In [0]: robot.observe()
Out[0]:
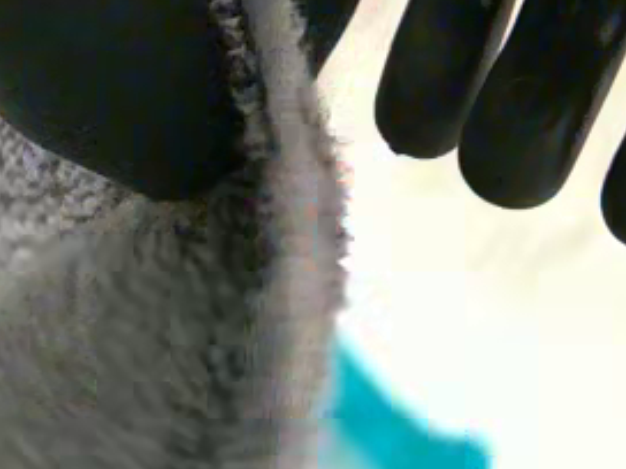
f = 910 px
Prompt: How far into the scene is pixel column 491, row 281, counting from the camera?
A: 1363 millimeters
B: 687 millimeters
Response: B: 687 millimeters

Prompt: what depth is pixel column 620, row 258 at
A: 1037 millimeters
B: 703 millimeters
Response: B: 703 millimeters

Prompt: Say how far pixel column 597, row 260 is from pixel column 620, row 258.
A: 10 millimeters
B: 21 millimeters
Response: B: 21 millimeters

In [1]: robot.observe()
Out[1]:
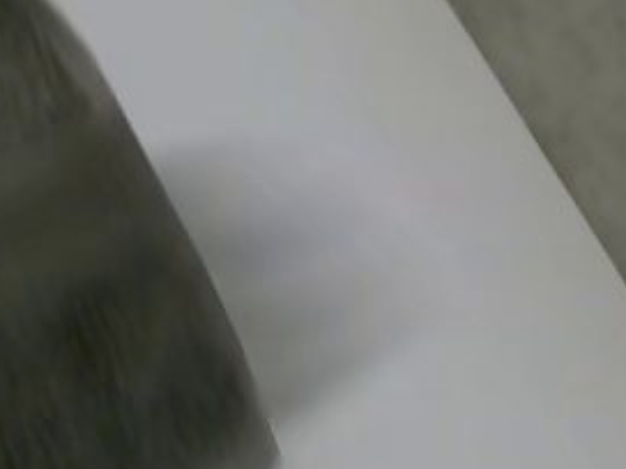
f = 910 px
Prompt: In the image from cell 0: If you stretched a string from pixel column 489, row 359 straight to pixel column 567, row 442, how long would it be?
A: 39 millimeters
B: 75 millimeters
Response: B: 75 millimeters

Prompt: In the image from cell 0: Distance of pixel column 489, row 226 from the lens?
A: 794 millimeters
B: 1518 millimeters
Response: A: 794 millimeters

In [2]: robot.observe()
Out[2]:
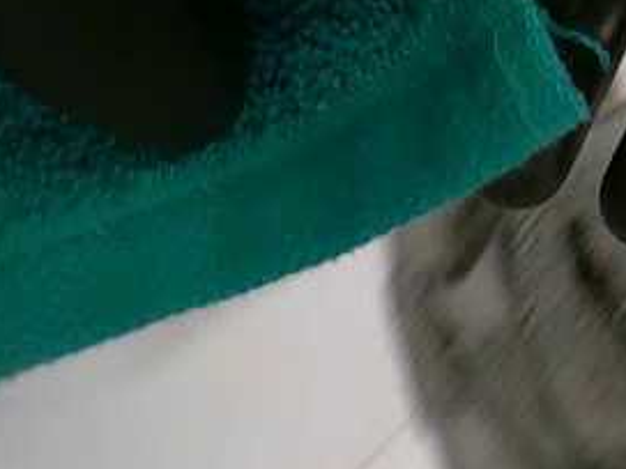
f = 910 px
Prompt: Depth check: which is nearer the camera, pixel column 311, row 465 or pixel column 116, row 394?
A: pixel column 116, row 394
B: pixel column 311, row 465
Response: A: pixel column 116, row 394

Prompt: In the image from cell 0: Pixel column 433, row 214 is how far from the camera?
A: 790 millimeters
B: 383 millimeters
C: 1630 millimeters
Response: A: 790 millimeters

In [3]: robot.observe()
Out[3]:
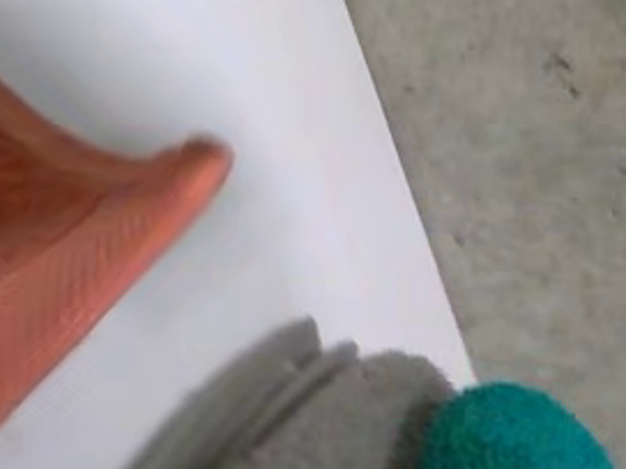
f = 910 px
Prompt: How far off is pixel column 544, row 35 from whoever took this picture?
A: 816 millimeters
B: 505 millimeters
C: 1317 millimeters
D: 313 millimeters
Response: B: 505 millimeters

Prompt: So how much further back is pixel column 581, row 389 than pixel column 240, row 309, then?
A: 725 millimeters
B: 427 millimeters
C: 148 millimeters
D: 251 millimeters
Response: D: 251 millimeters

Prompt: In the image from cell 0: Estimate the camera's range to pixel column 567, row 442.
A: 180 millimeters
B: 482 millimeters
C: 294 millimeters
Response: B: 482 millimeters

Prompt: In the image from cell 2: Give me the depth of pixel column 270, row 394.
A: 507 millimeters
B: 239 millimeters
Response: B: 239 millimeters

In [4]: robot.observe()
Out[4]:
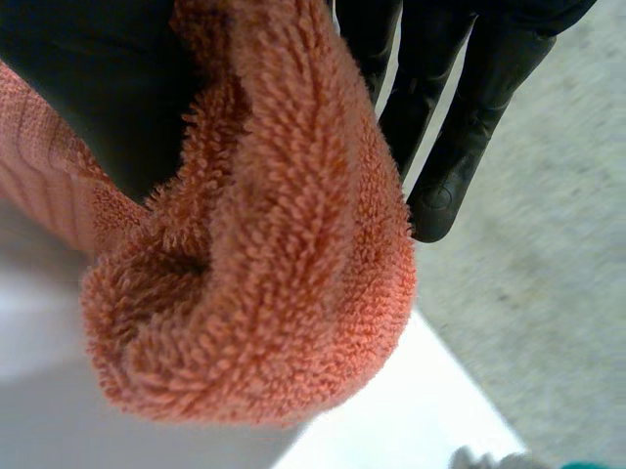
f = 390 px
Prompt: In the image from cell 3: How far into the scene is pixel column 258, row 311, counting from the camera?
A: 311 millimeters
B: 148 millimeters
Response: A: 311 millimeters

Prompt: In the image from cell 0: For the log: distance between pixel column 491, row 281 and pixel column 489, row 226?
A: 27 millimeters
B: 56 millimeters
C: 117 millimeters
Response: C: 117 millimeters

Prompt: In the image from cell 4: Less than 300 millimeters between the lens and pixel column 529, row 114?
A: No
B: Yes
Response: A: No

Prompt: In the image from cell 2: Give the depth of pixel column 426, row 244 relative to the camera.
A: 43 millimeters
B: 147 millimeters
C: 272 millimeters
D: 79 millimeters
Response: C: 272 millimeters

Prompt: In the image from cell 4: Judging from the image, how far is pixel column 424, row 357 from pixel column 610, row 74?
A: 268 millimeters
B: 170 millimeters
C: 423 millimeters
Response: C: 423 millimeters

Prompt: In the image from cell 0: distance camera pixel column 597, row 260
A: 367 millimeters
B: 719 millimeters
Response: B: 719 millimeters

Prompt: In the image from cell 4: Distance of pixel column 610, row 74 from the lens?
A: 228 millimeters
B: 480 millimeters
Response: B: 480 millimeters

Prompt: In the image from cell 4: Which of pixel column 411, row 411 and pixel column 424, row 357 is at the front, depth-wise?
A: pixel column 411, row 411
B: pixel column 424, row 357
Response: A: pixel column 411, row 411

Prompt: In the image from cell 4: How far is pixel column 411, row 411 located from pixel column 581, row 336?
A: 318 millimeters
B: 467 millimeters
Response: A: 318 millimeters

